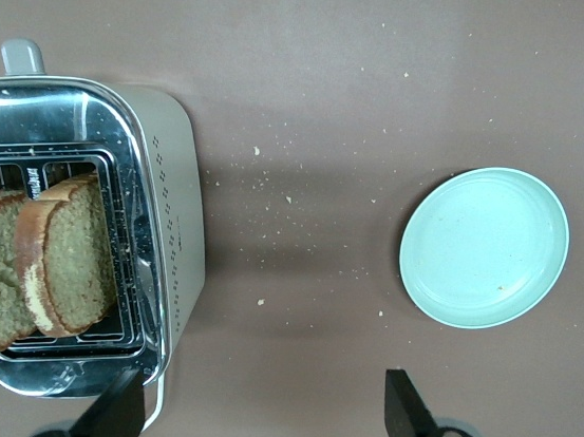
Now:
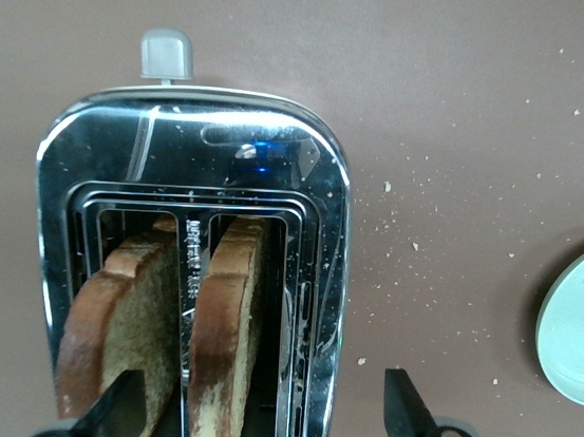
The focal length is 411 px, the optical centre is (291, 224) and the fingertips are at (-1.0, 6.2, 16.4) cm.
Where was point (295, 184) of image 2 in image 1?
[93, 136]
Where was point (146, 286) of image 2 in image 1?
[9, 218]
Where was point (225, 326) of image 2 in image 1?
[35, 228]
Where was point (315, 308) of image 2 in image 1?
[126, 225]
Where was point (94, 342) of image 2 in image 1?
out of view
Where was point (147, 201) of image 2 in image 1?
[1, 157]
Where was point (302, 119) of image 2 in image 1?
[91, 91]
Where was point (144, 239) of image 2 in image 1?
[13, 188]
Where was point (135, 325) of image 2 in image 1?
out of view
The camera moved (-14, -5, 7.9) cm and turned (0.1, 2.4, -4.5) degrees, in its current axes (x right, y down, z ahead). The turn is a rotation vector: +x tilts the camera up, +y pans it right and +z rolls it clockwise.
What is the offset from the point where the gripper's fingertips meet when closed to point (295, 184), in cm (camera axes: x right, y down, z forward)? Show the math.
Same point in image 1: (93, 136)
Lens distortion: small
Without the rotation = (93, 136) rotated by (-0.1, -2.4, 4.5) degrees = (79, 119)
Shift in x = 79 - 295 = -216 px
Pixels from centre = 79 - 291 = -212 px
Depth = (focal length · move right - pixels from centre · move ahead) / shift = (411 · (-14) - (-212) · 7.9) / (-216) = (-5754 - (-1674.8)) / (-216) = -4079.2 / (-216) = 18.9 cm
Right of the camera = (x - centre x) · depth / focal length = (295 - 291) · 18.9 / 411 = 0.2 cm
Down from the camera = (y - centre y) · depth / focal length = (184 - 224) · 18.9 / 411 = -1.8 cm
Offset = (right, down, depth) - fingertips = (0.2, -1.8, 18.9) - (-1.0, 6.2, 16.4) = (1.2, -8.0, 2.5) cm
Would closing now pinch that exact spot? no
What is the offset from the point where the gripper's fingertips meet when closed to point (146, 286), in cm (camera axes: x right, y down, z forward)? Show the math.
Same point in image 1: (9, 218)
Lens distortion: small
Without the rotation = (9, 218) rotated by (-0.1, -2.4, 4.5) degrees = (-16, 195)
Shift in x = -16 - 146 = -162 px
Pixels from centre = -16 - 291 = -307 px
Depth = (focal length · move right - pixels from centre · move ahead) / shift = (411 · (-14) - (-307) · 7.9) / (-162) = (-5754 - (-2425.3)) / (-162) = -3328.7 / (-162) = 20.5 cm
Right of the camera = (x - centre x) · depth / focal length = (146 - 291) · 20.5 / 411 = -7.2 cm
Down from the camera = (y - centre y) · depth / focal length = (286 - 224) · 20.5 / 411 = 3.1 cm
Offset = (right, down, depth) - fingertips = (-7.2, 3.1, 20.5) - (-1.0, 6.2, 16.4) = (-6.2, -3.1, 4.1) cm
Would closing now pinch that exact spot? no
